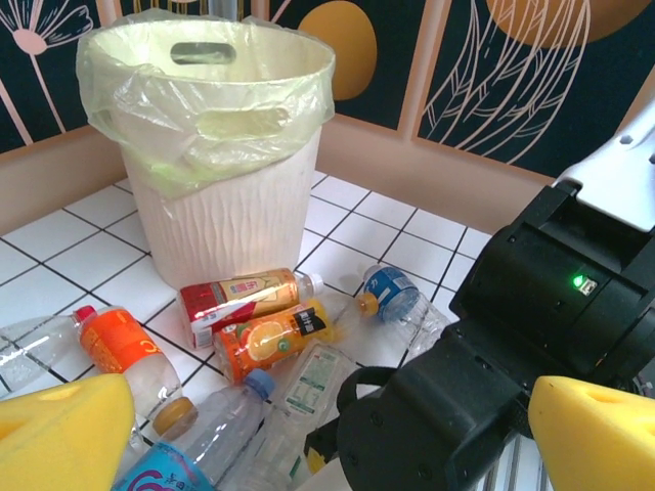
What distance along the pointing axis separates the jaws from the bin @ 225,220?
=> Roughly 35 centimeters.
What distance along the pointing axis separates the jaws from the orange juice bottle @ 271,338?
=> Roughly 29 centimeters.
What distance along the pointing axis separates the jaws from the red-labelled bottle @ 241,299?
=> Roughly 33 centimeters.
What lateral correction lines the TCP up with the orange juice bottle @ 271,338?
=> Left 6 centimeters.
